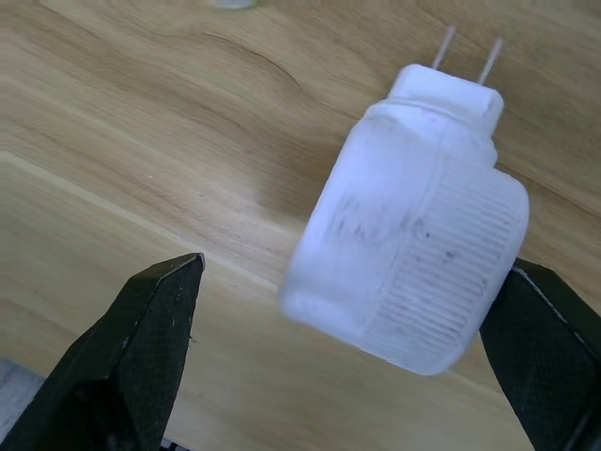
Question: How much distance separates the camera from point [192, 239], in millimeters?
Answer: 146 mm

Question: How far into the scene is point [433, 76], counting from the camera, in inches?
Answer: 3.9 in

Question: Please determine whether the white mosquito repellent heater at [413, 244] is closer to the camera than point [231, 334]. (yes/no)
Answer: yes

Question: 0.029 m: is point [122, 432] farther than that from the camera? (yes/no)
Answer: yes

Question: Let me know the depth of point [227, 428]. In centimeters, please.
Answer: 17.8 cm

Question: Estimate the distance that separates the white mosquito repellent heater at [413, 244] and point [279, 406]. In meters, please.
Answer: 0.123 m

